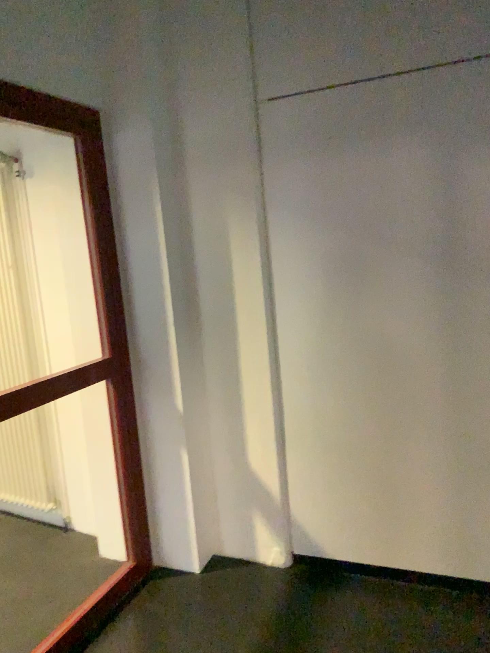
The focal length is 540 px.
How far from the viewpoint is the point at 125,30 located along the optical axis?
2318 mm

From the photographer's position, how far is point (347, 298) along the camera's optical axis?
7.60 ft

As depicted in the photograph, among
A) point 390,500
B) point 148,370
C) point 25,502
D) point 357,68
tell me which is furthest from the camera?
point 25,502

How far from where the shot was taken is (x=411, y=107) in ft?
6.88

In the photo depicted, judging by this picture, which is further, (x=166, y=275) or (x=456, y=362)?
(x=166, y=275)

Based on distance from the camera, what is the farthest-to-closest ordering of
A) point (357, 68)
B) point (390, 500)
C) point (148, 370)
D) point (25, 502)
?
point (25, 502) > point (148, 370) > point (390, 500) > point (357, 68)

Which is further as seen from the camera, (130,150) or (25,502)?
(25,502)

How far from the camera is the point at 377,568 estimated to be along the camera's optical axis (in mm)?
2447

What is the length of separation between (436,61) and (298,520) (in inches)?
80.5

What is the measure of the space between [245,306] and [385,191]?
780 millimetres

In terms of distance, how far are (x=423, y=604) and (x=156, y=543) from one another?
1.26 metres

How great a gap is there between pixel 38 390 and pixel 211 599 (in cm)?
121

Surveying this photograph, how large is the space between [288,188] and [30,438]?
6.79 ft

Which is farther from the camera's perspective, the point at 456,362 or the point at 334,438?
the point at 334,438

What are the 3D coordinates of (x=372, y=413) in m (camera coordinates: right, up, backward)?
(0.56, -0.41, -2.35)

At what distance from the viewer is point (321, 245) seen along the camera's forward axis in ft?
7.62

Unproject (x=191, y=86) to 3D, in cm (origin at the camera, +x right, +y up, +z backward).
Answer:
(-23, 104, -242)

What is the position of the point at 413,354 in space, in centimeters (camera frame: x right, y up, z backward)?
(70, -15, -224)

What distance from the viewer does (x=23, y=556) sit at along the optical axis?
288cm

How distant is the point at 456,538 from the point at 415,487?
0.26 metres

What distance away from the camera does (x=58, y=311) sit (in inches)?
114

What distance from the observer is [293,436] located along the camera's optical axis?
2506 millimetres

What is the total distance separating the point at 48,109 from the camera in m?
2.10
